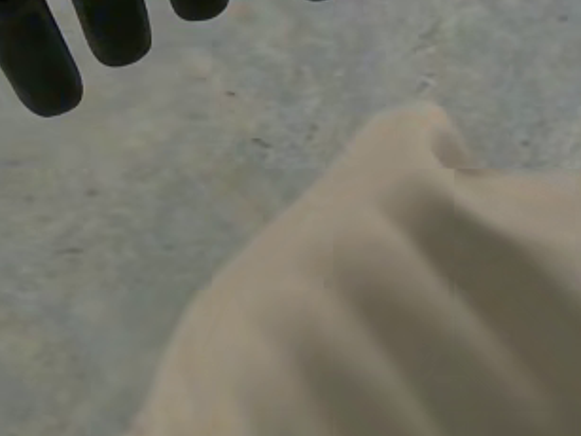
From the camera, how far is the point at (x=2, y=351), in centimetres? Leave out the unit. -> 43.9
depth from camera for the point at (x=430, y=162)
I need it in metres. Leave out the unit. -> 0.231
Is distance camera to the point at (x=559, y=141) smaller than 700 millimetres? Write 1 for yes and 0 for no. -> 1
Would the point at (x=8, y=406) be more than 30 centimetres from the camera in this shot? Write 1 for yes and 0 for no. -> 1
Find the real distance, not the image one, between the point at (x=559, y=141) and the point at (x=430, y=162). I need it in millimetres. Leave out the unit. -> 281
